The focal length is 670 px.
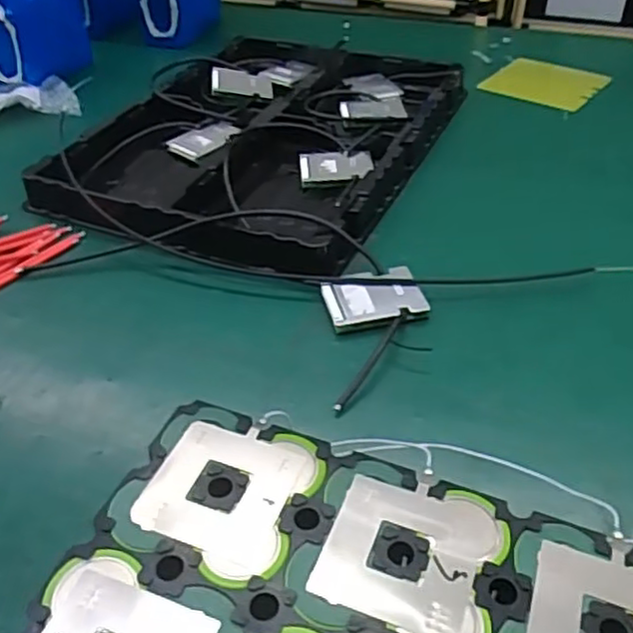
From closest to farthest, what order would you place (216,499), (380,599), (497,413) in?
(380,599) < (216,499) < (497,413)

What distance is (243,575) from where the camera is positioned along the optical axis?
220 mm

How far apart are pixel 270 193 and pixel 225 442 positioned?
1.650 feet

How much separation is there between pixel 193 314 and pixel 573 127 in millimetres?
555

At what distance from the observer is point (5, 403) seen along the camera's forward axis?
495 mm

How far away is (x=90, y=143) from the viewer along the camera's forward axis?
75.2 centimetres

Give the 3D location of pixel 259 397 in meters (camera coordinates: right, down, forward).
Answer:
(-0.042, 0.059, 0.493)

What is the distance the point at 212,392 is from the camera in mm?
501

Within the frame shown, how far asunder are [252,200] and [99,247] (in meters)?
0.167

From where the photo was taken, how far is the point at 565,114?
86.4cm

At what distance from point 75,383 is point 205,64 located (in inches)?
21.74

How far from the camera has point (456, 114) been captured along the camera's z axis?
0.863 m

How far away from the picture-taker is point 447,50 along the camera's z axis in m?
1.008

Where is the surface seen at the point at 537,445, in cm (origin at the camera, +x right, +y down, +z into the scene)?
(14.8, 8.7, 45.1)

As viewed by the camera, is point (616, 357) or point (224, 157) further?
point (224, 157)

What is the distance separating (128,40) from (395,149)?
583 mm

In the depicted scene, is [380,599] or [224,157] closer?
[380,599]

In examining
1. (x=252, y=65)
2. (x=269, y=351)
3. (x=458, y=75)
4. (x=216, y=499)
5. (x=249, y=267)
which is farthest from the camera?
(x=252, y=65)

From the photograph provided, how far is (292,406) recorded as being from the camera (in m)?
0.488

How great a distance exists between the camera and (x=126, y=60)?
104.8cm

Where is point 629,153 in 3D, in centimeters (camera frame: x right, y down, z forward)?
(36.5, -19.0, 78.6)

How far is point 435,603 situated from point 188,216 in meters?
0.466

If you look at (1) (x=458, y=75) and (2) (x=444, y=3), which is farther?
(2) (x=444, y=3)
